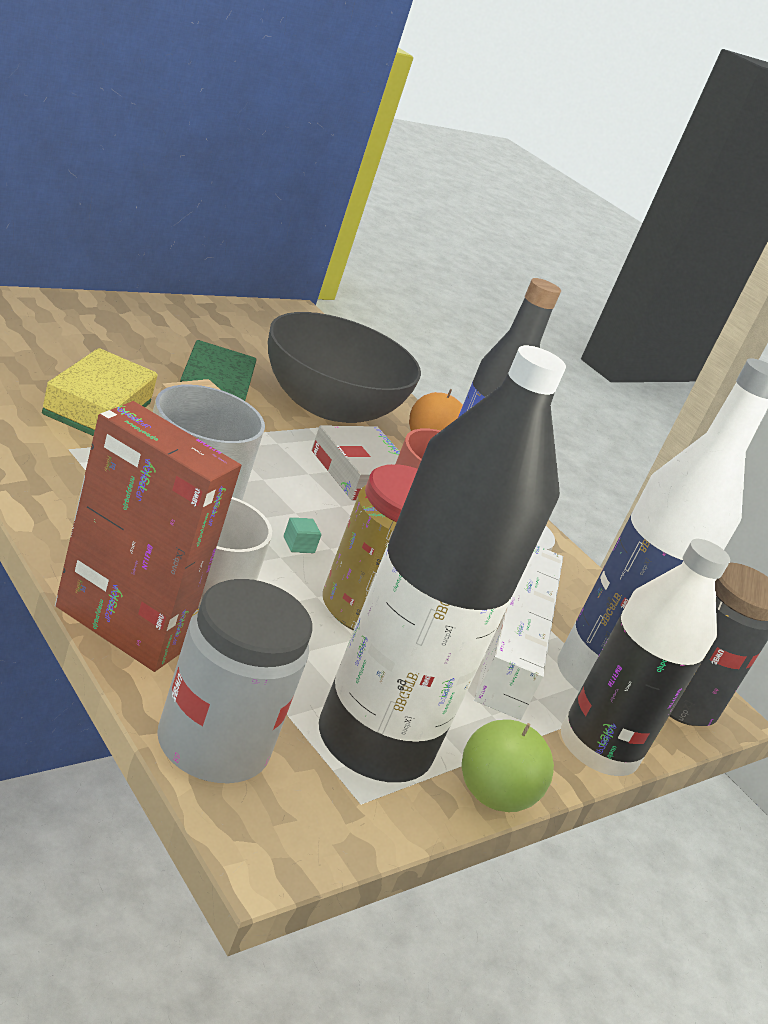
Which would the camera see as farther away: the jar at 234,680 or the bottle at 646,664?
[a] the jar
[b] the bottle

b

how far away is the box at 521,639 from the surface at 8,45
[a] 107.8 centimeters
[b] 34.9 centimeters
[c] 50.8 centimeters
[d] 74.0 centimeters

d

I want to know how far the bottle at 646,664 is from the jar at 234,680.
[a] 31.1 centimeters
[b] 17.5 centimeters

a

